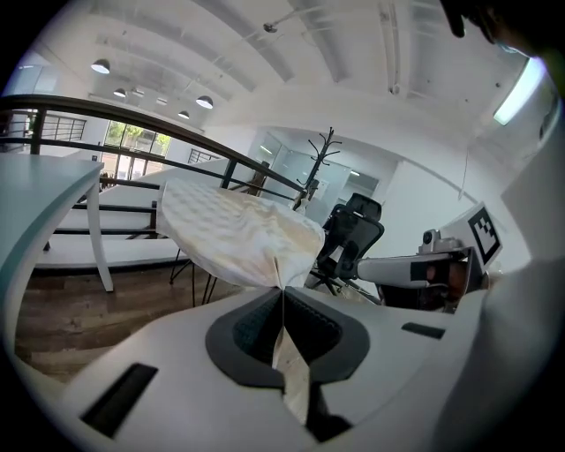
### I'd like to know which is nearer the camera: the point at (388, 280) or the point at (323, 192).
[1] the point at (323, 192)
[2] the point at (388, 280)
[2]

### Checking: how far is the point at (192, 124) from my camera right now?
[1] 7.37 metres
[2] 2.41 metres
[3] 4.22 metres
[3]

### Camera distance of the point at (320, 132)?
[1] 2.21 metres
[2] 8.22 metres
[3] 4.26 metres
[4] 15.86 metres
[1]

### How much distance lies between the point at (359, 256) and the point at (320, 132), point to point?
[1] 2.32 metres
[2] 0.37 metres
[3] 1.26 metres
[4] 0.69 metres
[1]

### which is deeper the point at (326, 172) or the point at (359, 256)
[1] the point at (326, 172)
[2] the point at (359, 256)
[1]

